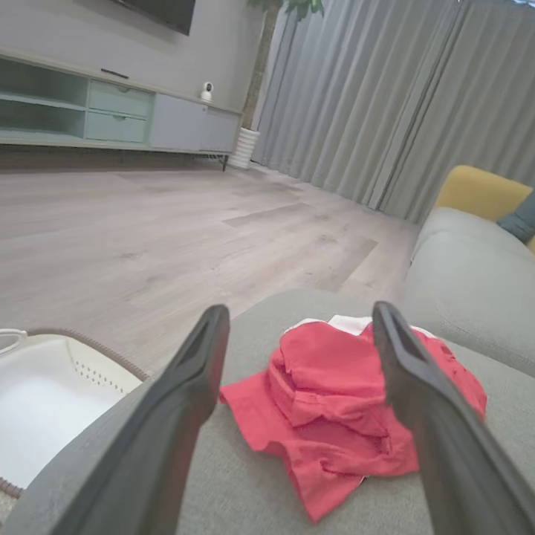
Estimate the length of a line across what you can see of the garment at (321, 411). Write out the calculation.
Actual size ≈ 14.5 cm
Edge pixels: (283, 336), (359, 484)
Size in pixels = √((359 − 283)² + (484 − 336)²) = 166 px
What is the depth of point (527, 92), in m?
3.18
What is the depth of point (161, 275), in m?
1.22
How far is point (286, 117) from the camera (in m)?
3.96
